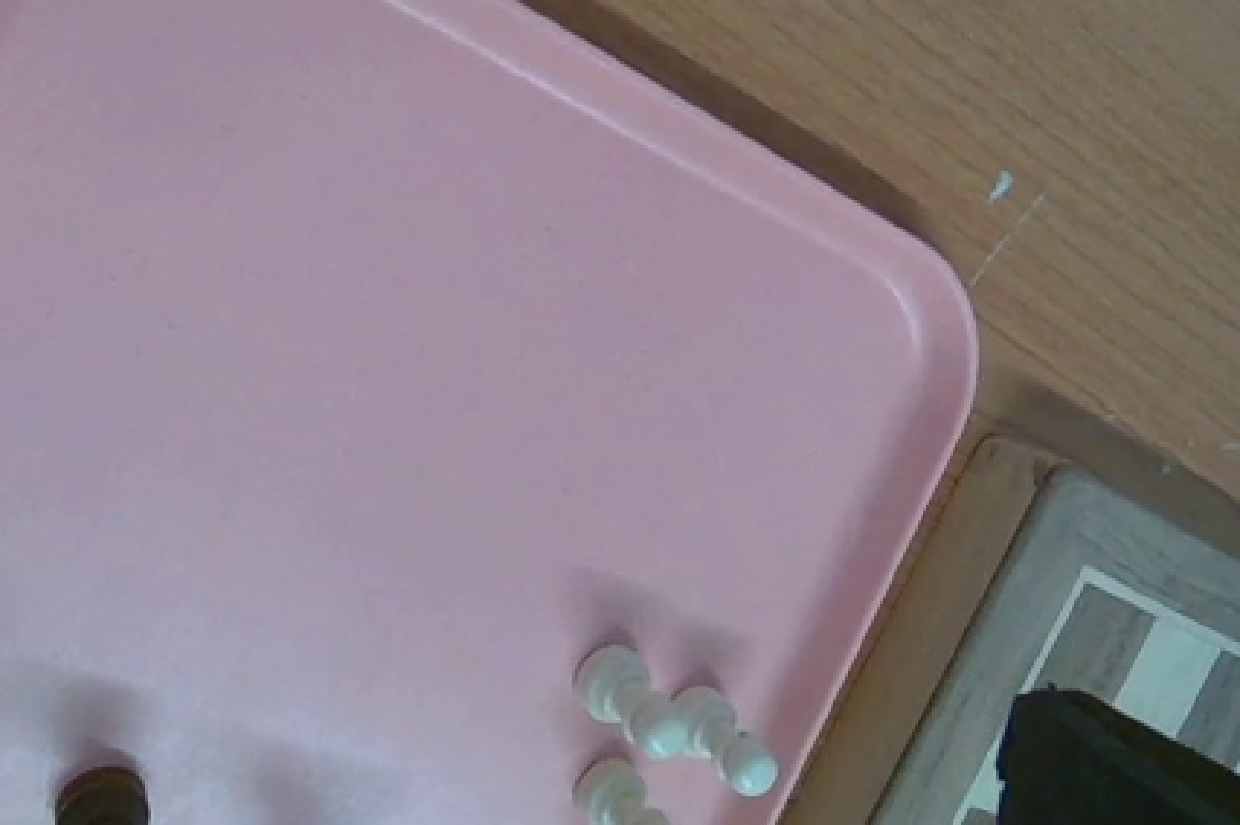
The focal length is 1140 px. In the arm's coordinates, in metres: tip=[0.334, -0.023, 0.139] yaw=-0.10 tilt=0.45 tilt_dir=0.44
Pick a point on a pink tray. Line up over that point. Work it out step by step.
Pink tray: pixel (323, 358)
Going straight down, the gripper lands at: (216, 412)
Gap right in the image: about 0.020 m
Gap up in the image: about 0.008 m
Image right, in the arm's axes = (cos(yaw), sin(yaw)) = (cos(-0.10), sin(-0.10)) = (0.995, -0.100)
Image up, in the arm's axes = (-sin(yaw), cos(yaw)) = (0.100, 0.995)
Move = gap right * image right + gap up * image up = 0.020 * (0.995, -0.100) + 0.008 * (0.100, 0.995) = (0.021, 0.006) m
Goal = tip + move = (0.334, -0.023) + (0.021, 0.006) = (0.355, -0.017) m
Distance to move = sqrt(0.021^2 + 0.006^2) = 0.022 m
Already lined up (within 0.02 m)? 0.022 >= 0.02, so no
